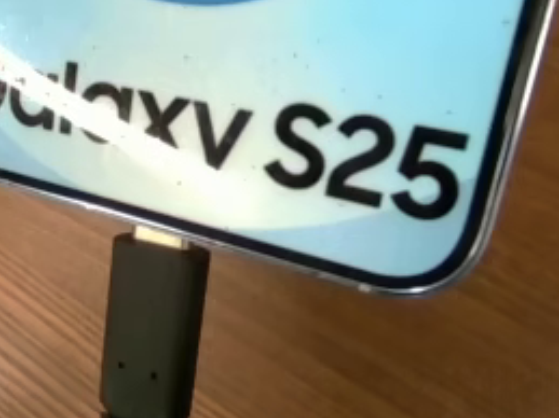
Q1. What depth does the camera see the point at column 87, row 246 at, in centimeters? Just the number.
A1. 40

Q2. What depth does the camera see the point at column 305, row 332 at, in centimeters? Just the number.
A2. 37

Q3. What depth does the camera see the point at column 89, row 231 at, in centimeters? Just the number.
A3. 40

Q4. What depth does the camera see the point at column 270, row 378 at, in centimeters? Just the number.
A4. 37

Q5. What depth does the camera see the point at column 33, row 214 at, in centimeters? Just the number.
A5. 41

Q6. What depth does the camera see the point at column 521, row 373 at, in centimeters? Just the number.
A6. 35

